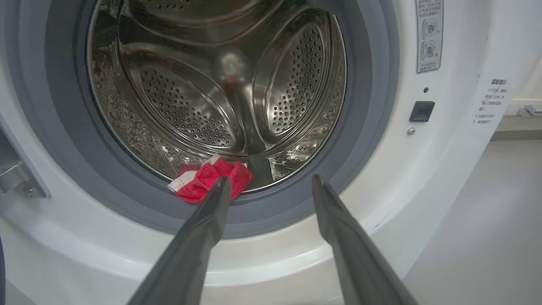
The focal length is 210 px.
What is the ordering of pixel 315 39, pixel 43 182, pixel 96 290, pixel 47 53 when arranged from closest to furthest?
pixel 47 53 → pixel 43 182 → pixel 96 290 → pixel 315 39

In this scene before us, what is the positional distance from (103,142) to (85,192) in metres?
0.062

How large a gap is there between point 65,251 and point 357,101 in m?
0.376

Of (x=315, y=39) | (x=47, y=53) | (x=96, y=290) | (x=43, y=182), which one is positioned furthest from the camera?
(x=315, y=39)

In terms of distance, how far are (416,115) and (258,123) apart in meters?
0.403

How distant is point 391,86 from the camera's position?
19.9 centimetres

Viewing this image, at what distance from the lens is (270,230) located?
28.2 cm

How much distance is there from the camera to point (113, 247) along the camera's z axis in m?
0.256

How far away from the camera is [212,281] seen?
0.302m

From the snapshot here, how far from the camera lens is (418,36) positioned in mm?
178

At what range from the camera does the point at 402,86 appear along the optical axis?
202 mm

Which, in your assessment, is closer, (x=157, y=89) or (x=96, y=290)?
(x=96, y=290)

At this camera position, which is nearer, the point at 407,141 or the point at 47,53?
the point at 47,53

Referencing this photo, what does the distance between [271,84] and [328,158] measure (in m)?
0.330

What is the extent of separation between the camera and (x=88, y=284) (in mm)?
264

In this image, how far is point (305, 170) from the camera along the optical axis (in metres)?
0.303

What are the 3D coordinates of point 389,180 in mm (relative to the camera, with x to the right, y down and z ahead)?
(151, 22, 262)

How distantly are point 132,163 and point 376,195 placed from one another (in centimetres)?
32.8

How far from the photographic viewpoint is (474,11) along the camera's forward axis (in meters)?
0.162

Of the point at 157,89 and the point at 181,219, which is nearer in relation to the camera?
the point at 181,219

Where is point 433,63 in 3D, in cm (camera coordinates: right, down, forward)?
(15.5, -9.7, 19.2)

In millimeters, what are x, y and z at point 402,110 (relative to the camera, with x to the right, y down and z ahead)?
(138, -56, 214)

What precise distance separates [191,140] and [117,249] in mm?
361
